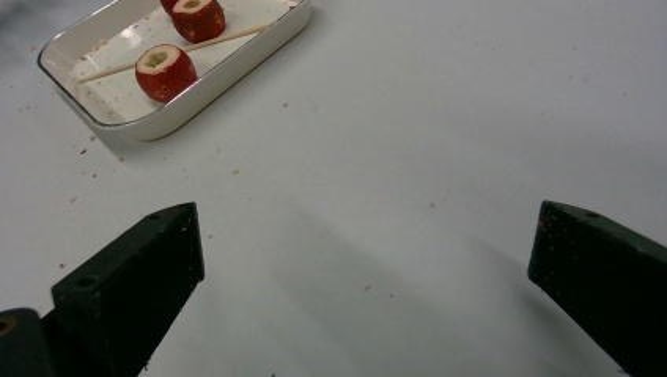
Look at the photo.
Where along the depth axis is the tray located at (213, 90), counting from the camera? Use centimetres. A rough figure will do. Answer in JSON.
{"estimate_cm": 18}
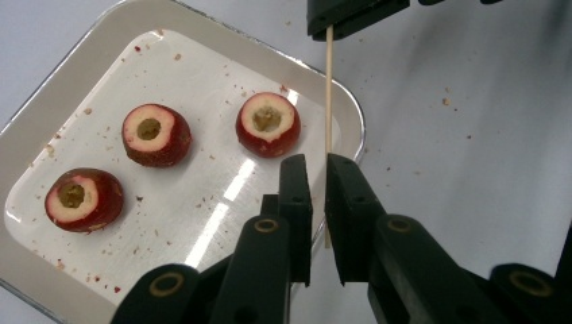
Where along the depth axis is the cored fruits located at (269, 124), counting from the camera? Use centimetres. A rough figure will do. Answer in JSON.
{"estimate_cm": 14}
